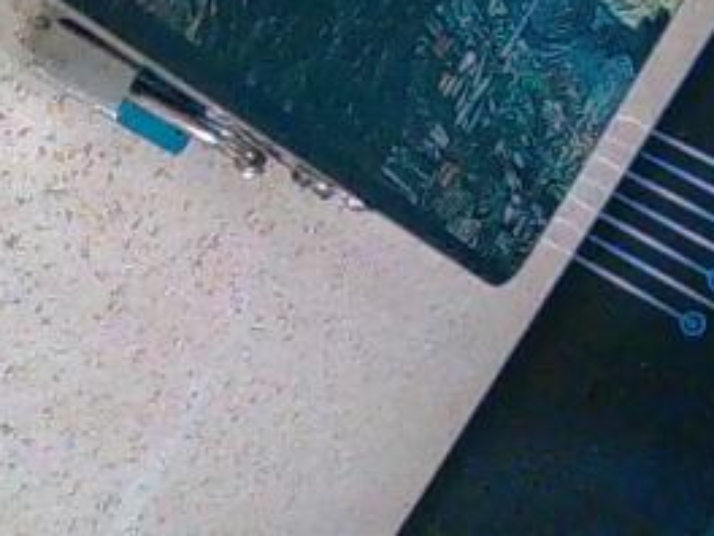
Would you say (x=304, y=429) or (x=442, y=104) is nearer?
(x=442, y=104)

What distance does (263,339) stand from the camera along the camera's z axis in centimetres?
40.3

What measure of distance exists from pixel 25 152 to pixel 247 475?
247 mm

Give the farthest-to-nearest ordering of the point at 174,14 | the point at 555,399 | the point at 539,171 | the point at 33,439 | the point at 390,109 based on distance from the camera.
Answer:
the point at 555,399 → the point at 33,439 → the point at 539,171 → the point at 390,109 → the point at 174,14

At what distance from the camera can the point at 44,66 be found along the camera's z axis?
0.755 ft

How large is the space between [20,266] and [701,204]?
23.88 inches

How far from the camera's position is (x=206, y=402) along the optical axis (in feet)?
1.283

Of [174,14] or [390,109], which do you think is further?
[390,109]

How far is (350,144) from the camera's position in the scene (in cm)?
18.3

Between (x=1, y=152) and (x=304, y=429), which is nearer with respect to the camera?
(x=1, y=152)

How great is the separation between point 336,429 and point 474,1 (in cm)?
35.5

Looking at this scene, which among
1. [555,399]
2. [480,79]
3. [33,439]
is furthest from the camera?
[555,399]

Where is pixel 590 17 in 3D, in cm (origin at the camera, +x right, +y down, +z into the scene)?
(5.6, -6.0, 25.3)

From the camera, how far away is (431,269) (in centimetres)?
51.7

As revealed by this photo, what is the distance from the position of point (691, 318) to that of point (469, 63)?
589 mm

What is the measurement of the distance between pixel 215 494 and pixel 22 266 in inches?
7.87

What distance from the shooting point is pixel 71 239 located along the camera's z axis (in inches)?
10.81

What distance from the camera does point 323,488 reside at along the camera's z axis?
557 mm

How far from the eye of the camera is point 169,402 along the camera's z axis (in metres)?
0.367

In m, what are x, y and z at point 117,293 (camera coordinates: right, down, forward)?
(-0.070, 0.007, 0.305)

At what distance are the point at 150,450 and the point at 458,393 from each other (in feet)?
1.111

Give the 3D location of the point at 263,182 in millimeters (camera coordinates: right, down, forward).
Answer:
(-30, -28, 342)

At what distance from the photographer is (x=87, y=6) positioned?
0.115 m
